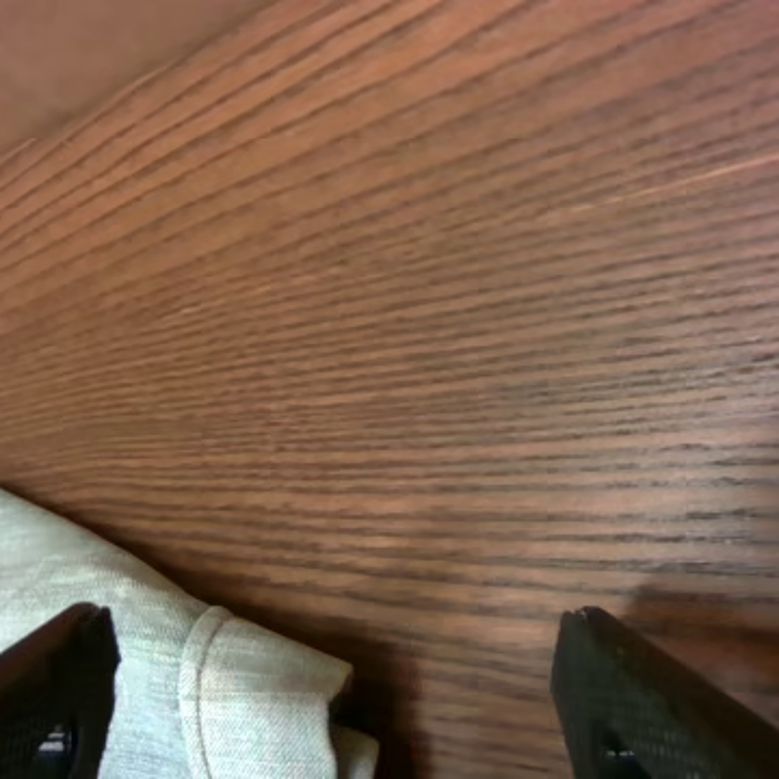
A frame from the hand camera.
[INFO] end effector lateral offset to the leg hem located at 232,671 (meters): left: 0.02
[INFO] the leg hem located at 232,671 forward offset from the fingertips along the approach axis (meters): 0.03
